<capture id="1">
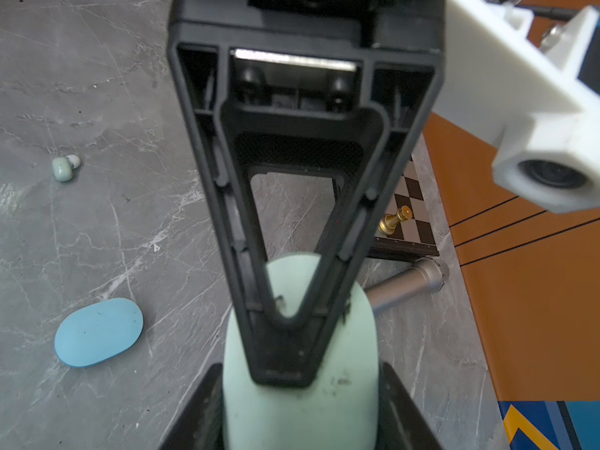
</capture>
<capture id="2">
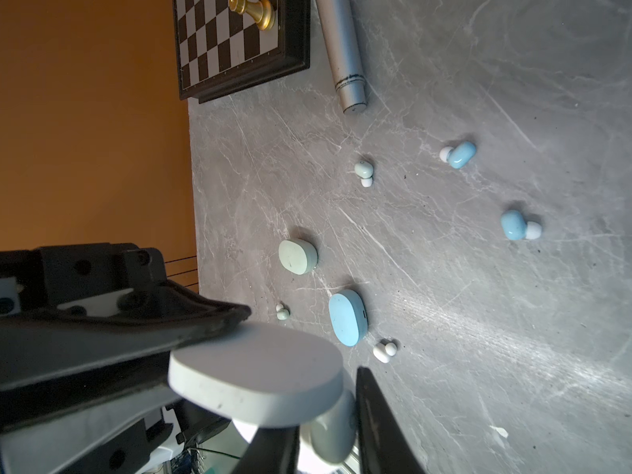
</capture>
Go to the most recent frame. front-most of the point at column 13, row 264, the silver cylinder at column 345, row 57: the point at column 13, row 264
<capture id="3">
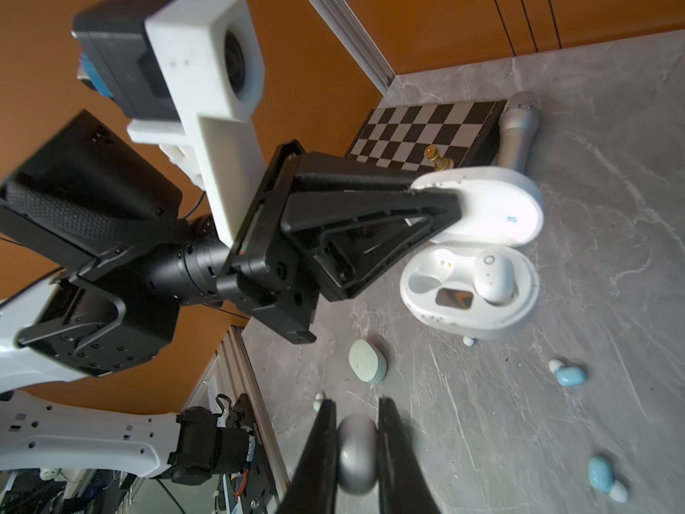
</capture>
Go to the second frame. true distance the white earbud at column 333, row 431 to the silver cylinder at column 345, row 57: 28.1 cm
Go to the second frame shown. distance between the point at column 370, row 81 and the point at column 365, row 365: 30.5 cm
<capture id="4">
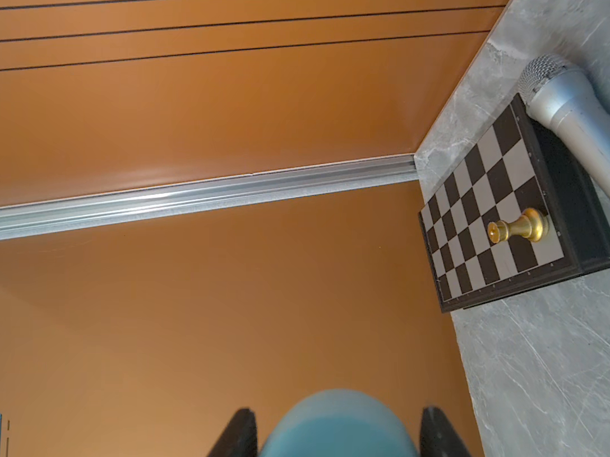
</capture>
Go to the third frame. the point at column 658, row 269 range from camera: 23.3 cm
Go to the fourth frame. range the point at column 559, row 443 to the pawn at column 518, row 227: 25.0 cm
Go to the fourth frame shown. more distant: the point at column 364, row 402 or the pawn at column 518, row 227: the pawn at column 518, row 227
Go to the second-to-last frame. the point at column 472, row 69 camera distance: 49.9 cm
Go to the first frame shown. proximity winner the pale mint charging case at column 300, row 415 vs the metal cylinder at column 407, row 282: the pale mint charging case
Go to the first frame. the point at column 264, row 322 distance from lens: 8.2 cm
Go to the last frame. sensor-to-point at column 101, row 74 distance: 44.3 cm
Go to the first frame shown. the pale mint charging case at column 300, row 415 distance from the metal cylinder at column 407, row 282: 40.2 cm
